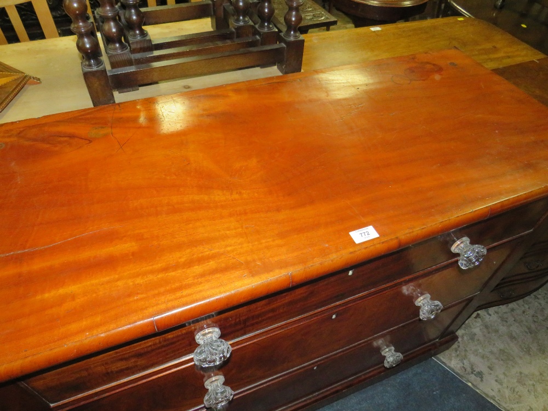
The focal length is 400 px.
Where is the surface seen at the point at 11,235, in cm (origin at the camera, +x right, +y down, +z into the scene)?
(-39, 4, 59)

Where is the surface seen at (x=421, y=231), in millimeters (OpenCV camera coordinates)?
(240, 42, 643)

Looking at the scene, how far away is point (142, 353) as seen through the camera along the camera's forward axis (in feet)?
1.99

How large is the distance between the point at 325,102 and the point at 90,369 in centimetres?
66

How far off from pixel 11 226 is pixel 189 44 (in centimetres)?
69

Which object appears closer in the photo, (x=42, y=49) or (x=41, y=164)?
(x=41, y=164)

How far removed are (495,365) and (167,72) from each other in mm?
1440

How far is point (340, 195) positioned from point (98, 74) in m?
0.63

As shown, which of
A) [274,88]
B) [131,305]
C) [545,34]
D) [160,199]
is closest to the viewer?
[131,305]

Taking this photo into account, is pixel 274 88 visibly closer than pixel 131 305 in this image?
No

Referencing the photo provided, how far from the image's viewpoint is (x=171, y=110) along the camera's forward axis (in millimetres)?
807

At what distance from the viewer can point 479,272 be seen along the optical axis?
1.00 m

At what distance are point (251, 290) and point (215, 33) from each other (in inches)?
31.5

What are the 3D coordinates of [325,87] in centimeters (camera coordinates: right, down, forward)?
(12, -27, 90)

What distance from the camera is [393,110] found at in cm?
86

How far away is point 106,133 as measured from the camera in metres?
0.75

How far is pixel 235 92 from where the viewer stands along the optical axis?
34.0 inches

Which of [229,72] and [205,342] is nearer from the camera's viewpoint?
[205,342]

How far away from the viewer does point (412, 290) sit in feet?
2.91

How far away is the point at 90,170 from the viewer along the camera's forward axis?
0.69 metres

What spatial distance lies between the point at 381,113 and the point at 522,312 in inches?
47.6

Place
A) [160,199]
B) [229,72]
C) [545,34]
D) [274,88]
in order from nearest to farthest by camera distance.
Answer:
1. [160,199]
2. [274,88]
3. [229,72]
4. [545,34]

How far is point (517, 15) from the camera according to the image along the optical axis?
2.41m
